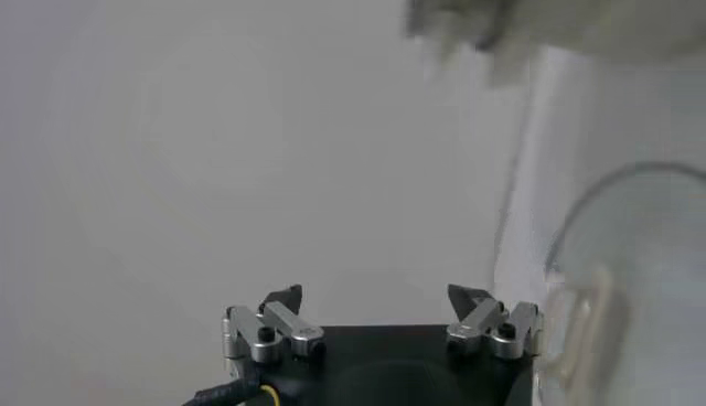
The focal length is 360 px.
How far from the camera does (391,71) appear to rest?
0.632 metres

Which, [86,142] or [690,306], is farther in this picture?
[86,142]

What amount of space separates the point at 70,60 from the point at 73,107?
0.085 metres

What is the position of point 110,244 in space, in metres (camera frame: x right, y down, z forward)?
(-0.492, 0.076, 0.719)

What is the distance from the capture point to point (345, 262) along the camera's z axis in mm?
686

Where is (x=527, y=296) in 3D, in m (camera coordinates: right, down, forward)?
(0.236, 0.124, 0.497)

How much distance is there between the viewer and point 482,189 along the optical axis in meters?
0.645

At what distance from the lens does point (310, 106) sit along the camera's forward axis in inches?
25.71

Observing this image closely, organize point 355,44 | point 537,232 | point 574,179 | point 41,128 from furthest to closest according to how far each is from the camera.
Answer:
point 41,128 → point 355,44 → point 537,232 → point 574,179

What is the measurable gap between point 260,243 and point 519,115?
52.2 centimetres

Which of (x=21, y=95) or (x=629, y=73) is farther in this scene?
(x=21, y=95)

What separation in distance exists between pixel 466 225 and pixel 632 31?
1.215 ft

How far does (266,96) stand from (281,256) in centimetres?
29.8

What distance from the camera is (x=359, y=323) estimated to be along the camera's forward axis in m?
0.696

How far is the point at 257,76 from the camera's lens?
0.653 m

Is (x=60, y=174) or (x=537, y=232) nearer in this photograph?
(x=537, y=232)

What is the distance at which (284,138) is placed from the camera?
2.183 ft

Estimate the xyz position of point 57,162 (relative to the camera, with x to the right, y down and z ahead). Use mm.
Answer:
(-582, -85, 698)

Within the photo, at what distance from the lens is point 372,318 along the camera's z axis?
695 mm

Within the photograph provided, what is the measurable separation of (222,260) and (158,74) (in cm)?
36.7

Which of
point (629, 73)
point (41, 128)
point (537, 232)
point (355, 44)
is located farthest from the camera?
point (41, 128)

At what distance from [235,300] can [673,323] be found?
2.173ft

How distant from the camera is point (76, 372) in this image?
2.515ft
